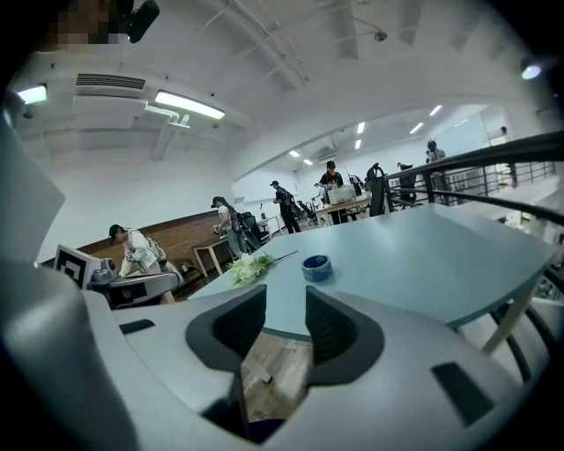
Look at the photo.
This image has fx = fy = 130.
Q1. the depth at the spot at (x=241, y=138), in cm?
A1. 307 cm or so.

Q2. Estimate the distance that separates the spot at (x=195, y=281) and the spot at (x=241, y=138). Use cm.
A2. Approximately 359 cm.

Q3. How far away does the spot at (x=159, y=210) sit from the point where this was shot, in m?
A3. Somewhere near 2.06 m.

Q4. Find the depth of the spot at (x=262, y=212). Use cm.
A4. Close to 468 cm.

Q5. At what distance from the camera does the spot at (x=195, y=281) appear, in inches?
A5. It's roughly 94 in from the lens.

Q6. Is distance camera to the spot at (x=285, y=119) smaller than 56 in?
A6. No.

